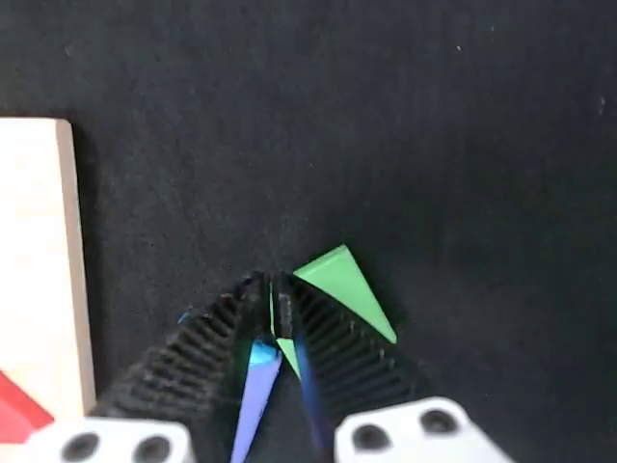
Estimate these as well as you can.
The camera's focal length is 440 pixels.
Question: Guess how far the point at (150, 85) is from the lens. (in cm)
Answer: 13.9

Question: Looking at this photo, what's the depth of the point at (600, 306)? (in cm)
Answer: 14.7

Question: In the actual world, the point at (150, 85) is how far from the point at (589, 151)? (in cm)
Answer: 14.0

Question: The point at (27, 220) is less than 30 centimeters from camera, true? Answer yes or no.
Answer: yes

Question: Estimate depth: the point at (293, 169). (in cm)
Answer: 14.2

